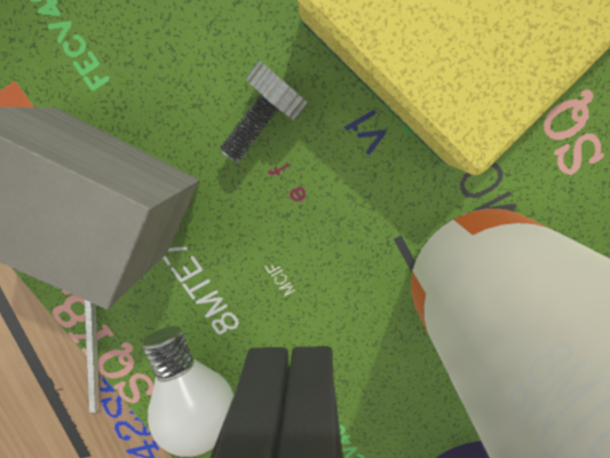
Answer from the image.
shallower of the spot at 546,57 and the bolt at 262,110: spot at 546,57
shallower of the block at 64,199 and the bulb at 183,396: block
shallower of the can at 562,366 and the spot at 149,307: can at 562,366
